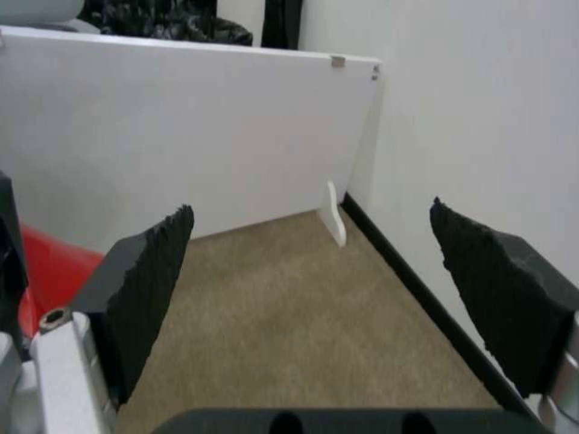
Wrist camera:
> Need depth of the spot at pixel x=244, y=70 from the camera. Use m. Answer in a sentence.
The camera sees the spot at pixel x=244, y=70 at a depth of 0.682 meters.
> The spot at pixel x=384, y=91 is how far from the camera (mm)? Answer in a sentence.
The spot at pixel x=384, y=91 appears at a camera distance of 918 millimeters.
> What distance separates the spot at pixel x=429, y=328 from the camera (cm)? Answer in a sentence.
Measured from the camera, the spot at pixel x=429, y=328 is 89.4 centimeters away.
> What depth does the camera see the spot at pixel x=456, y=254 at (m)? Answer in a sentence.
The camera is separated from the spot at pixel x=456, y=254 by 0.108 meters.
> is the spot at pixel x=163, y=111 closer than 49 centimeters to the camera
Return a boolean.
False
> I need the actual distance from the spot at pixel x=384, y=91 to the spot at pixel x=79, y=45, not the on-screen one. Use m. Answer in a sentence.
Measured in 3D, the distance from the spot at pixel x=384, y=91 to the spot at pixel x=79, y=45 is 0.779 meters.
